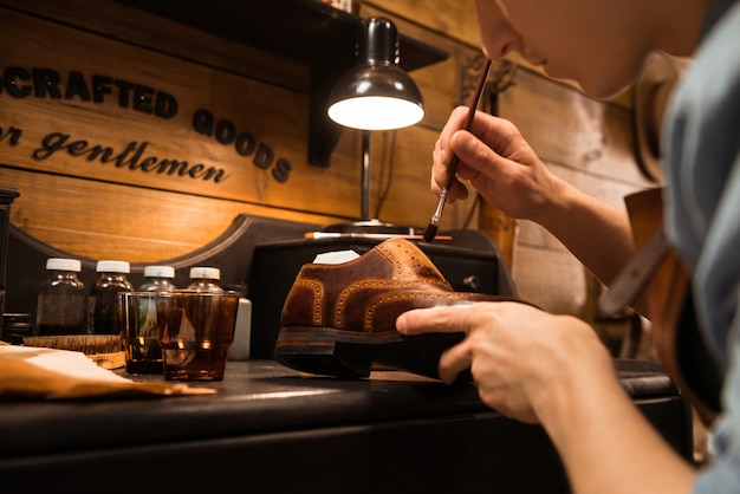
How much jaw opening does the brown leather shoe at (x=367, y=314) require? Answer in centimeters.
Best guess: 11.1 cm.
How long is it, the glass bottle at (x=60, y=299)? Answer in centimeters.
9.8 cm or so.
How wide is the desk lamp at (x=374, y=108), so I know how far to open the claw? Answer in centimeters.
That'd be about 14.3 cm.
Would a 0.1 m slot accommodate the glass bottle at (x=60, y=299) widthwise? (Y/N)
Y
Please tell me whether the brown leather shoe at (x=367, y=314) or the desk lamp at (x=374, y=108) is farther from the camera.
The desk lamp sits farther back.
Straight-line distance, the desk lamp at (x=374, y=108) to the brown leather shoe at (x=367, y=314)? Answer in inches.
About 23.5 in apart.
